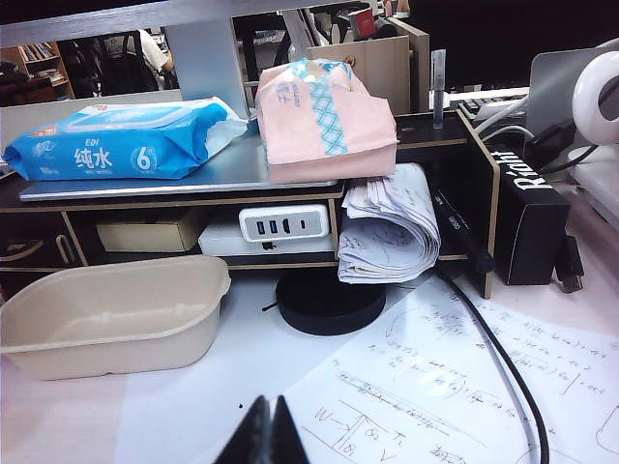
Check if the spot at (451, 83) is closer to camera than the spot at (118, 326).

No.

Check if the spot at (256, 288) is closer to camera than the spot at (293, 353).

No.

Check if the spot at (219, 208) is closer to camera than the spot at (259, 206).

No.

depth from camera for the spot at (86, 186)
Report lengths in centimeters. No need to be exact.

About 40 cm.

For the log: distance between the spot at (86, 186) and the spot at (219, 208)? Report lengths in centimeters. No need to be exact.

About 12 cm.

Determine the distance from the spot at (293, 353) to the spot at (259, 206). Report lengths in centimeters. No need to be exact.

About 13 cm.

